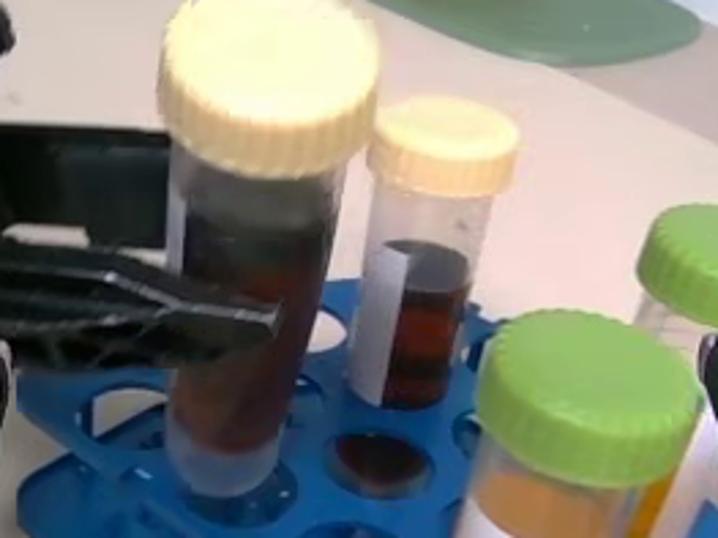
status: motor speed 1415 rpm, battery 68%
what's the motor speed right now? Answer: the motor speed is 1415 rpm.
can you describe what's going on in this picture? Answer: a black gripper is at a cream-capped tube of dark reddish-brown liquid, over a blue rack. another cream-capped tube stands behind it, and two green-capped tubes are on the right. it's all on a pale surface, with something green in the background.
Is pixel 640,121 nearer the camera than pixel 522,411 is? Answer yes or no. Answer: no
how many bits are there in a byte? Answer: eight bits
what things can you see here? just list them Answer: capped tubes, a blue rack, a black gripper, a pale tabletop
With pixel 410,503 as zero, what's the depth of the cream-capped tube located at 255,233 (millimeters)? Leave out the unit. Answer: -57
